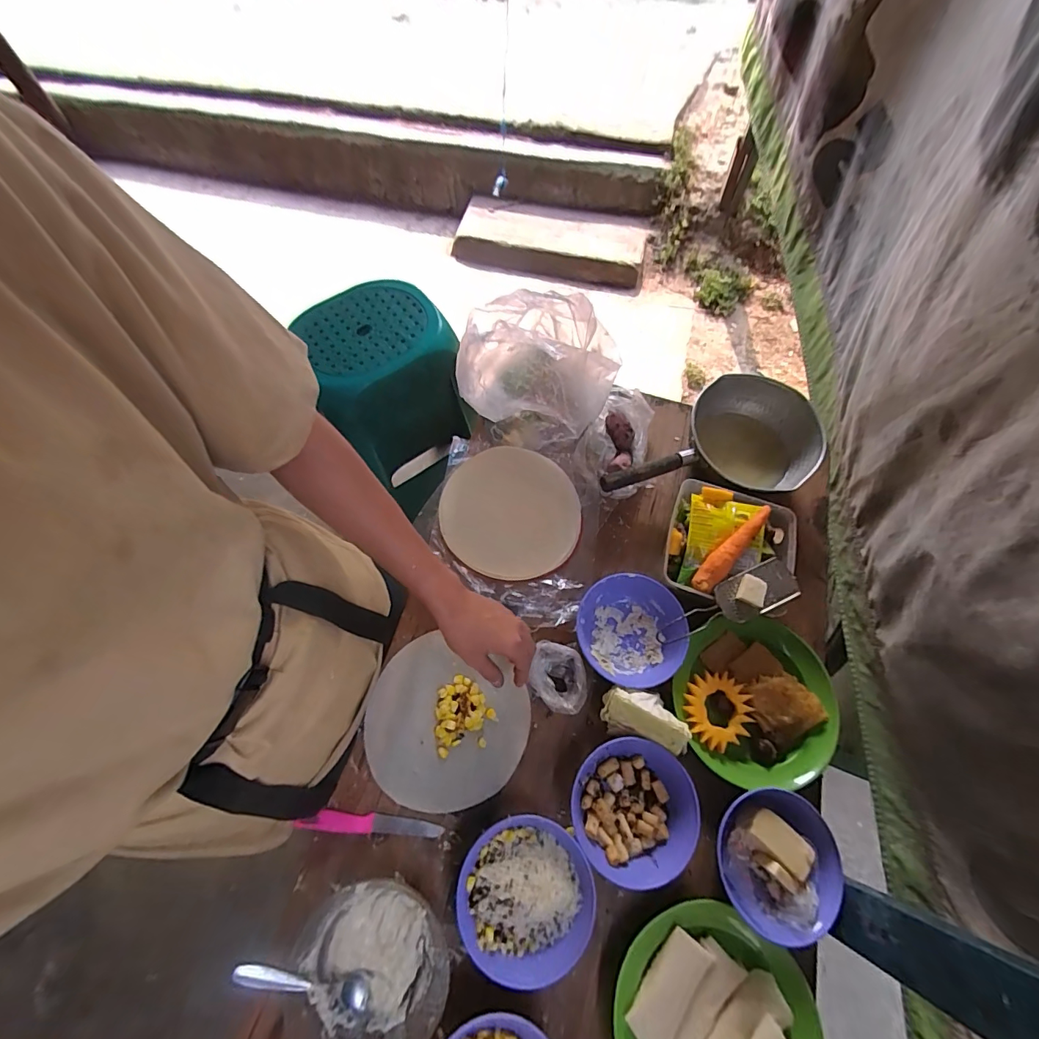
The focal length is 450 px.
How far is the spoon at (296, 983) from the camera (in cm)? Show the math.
Opposite edges: (232, 982), (369, 994)
Physical size parallel to the image plane ~ 13.6 cm
Size in the image = sqrt((369 - 232)**2 + (994 - 982)**2) = 138 px
Depth = focal length * physical size / size in the image = 450 * 13.6 / 138 = 44.3 cm
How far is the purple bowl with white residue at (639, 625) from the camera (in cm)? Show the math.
Opposite edges: (633, 573), (634, 690)
Physical size parallel to the image plane ~ 15.6 cm
Size in the image = sqrt((634 - 633)**2 + (690 - 573)**2) = 117 px
Depth = focal length * physical size / size in the image = 450 * 15.6 / 117 = 60.0 cm
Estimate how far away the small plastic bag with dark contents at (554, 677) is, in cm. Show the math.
Opposite edges: (558, 643), (558, 713)
Physical size parallel to the image plane ~ 9.0 cm
Size in the image = 713 - 643 = 70 px
Depth = focal length * physical size / size in the image = 450 * 9.0 / 70 = 57.9 cm
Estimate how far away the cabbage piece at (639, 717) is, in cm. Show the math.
Opposite edges: (603, 703), (690, 734)
Physical size parallel to the image plane ~ 11.6 cm
Size in the image = sqrt((690 - 603)**2 + (734 - 703)**2) = 92 px
Depth = focal length * physical size / size in the image = 450 * 11.6 / 92 = 56.7 cm
